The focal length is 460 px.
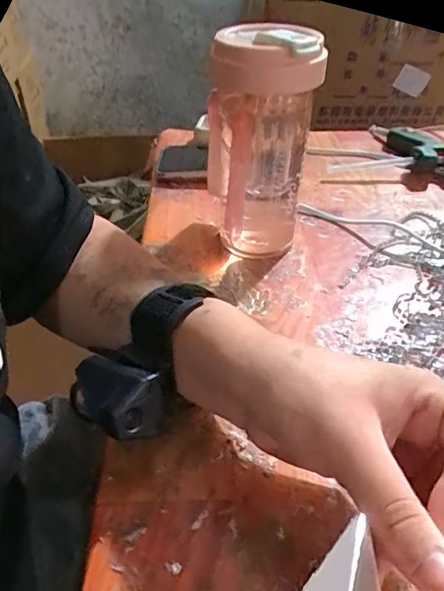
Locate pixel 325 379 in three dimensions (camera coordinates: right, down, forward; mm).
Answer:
(45, 37, 199)

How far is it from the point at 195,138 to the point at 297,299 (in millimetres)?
355

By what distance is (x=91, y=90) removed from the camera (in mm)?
2062

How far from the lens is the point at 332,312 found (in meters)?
0.37

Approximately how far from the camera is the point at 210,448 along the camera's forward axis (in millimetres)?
274

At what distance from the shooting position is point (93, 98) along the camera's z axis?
81.99 inches

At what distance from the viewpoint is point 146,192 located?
1.44 meters

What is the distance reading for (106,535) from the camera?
23.2cm

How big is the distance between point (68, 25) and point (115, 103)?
0.36 m

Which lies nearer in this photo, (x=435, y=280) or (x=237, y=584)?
(x=237, y=584)

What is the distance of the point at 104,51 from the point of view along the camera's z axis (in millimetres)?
2031

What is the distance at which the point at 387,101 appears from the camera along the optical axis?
168.2 centimetres

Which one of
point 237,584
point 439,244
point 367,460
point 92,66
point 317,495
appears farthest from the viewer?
point 92,66

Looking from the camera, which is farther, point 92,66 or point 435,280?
point 92,66

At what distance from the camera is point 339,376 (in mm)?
199

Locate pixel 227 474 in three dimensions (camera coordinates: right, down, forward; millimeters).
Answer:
(3, 102, 259)

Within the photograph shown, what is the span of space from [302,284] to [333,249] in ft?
0.23

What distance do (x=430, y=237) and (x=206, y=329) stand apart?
30.0cm

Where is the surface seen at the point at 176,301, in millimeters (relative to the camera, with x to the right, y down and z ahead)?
(-26, 3, 265)

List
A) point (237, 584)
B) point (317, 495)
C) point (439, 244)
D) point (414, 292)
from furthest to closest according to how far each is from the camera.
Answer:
point (439, 244), point (414, 292), point (317, 495), point (237, 584)

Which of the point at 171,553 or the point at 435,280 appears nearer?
the point at 171,553

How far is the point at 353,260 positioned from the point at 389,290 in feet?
0.16

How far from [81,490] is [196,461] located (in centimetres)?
16.1
